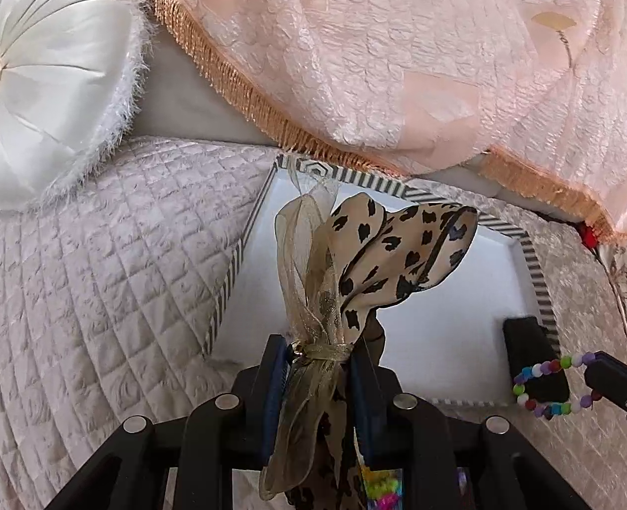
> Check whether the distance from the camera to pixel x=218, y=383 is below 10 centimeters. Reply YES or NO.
NO
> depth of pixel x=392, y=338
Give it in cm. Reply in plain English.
Roughly 25.4 centimeters.
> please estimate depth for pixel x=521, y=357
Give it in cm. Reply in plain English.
Pixel x=521, y=357 sits about 23.4 centimeters away.
